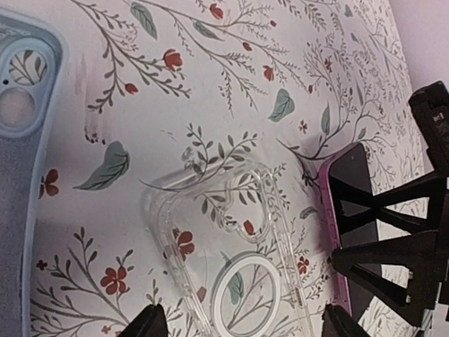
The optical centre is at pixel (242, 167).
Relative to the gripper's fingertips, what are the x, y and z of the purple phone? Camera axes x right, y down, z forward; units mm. (77, -45, 131)
